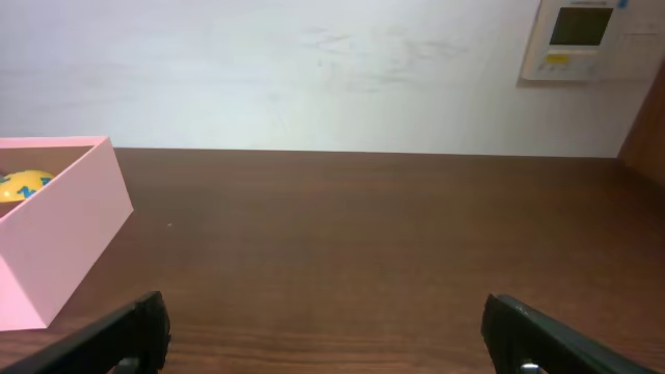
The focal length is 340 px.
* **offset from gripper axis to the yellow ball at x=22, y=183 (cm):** left 33.5, down 7.7
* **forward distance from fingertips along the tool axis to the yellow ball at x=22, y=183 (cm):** 25.6
